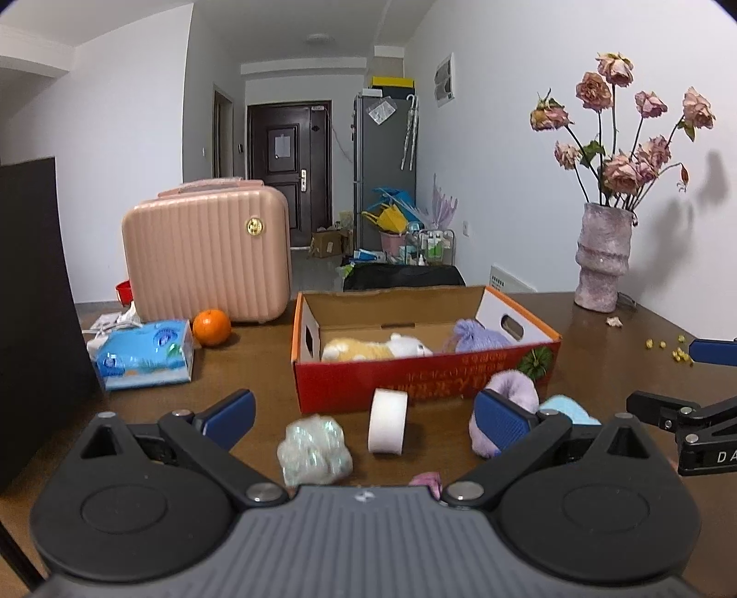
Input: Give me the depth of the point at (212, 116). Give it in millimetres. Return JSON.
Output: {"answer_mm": 2805}
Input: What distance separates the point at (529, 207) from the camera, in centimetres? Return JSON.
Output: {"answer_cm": 127.1}
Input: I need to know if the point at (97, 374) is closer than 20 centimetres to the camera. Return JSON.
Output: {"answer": false}
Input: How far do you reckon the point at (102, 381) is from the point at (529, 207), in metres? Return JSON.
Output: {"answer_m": 1.478}
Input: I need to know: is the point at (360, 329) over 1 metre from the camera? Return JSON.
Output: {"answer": false}
